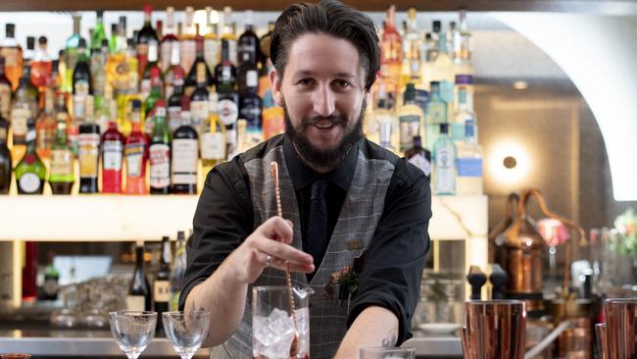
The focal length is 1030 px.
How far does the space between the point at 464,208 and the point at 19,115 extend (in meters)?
1.54

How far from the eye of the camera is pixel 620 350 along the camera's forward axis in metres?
1.24

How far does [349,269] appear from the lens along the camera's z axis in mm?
1963

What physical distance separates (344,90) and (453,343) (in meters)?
1.55

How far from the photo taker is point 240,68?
11.6 ft

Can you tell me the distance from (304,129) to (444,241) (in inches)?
74.2

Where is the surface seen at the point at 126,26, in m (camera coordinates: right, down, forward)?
(-0.73, -0.58, 3.94)

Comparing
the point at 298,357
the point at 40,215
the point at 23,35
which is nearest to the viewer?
the point at 298,357

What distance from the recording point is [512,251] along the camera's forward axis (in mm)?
3508

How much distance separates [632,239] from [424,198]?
2057 millimetres

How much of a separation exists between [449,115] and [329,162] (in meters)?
1.72

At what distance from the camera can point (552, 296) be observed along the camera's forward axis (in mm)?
3730

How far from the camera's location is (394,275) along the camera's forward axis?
1.81m

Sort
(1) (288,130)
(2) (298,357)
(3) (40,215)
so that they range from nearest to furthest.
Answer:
(2) (298,357) < (1) (288,130) < (3) (40,215)

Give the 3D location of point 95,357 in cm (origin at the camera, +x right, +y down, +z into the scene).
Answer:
(-68, 54, 314)

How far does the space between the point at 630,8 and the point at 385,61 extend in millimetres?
841

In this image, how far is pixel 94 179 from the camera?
3.44 metres

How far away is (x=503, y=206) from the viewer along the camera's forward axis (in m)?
3.95

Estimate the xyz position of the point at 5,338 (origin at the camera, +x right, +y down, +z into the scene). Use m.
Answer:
(-0.95, 0.48, 3.13)

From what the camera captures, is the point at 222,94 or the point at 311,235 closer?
the point at 311,235

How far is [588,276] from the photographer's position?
144 inches

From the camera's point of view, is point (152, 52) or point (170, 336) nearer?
point (170, 336)

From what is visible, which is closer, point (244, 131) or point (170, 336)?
point (170, 336)
